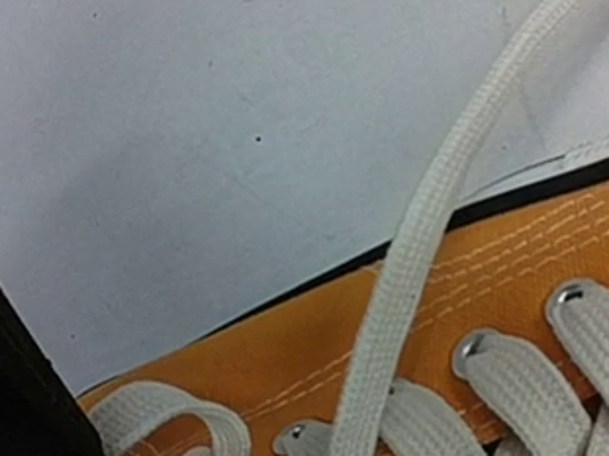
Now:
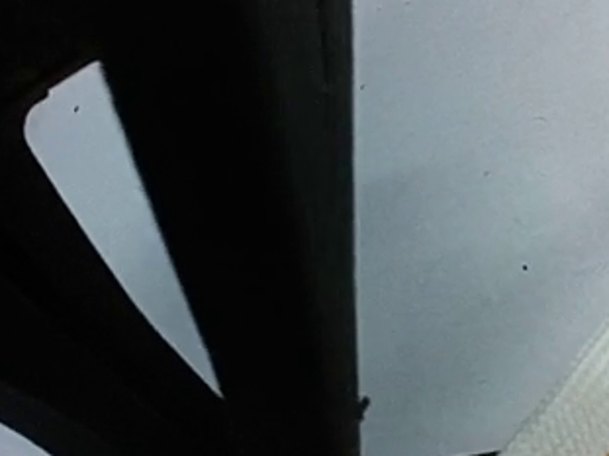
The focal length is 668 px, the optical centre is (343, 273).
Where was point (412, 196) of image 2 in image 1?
[153, 102]
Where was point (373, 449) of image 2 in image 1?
[176, 338]
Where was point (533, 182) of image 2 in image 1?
[250, 60]
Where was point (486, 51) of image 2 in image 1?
out of view
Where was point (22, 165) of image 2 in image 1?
moved
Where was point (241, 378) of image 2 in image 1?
moved
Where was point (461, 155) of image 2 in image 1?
[186, 53]
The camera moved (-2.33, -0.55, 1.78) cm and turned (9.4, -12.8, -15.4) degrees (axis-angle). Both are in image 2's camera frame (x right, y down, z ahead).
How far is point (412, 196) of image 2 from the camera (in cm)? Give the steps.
Same point in image 1: (153, 102)
Lens distortion: too large to triangulate
Depth by eye ~ 20.5 cm
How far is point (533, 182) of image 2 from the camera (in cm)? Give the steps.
Same point in image 1: (250, 60)
Lens distortion: too large to triangulate
Depth by eye ~ 17.5 cm
